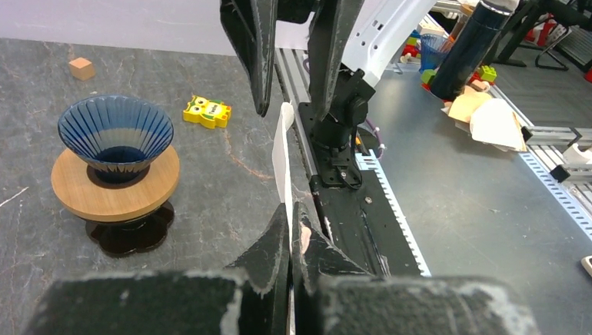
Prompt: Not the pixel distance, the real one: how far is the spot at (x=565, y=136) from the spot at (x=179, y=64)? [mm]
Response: Around 840 millimetres.

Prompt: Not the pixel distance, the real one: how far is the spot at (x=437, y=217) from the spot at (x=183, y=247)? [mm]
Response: Around 377 millimetres.

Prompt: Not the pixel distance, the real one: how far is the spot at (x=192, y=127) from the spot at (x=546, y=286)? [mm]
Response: Around 581 millimetres.

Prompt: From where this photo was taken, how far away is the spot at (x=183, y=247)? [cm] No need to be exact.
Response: The spot at (x=183, y=247) sits about 40 centimetres away.

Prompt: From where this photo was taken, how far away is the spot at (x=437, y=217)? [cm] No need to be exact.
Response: Estimated at 52 centimetres.

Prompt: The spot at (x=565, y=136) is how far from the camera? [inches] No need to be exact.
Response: The depth is 29 inches.

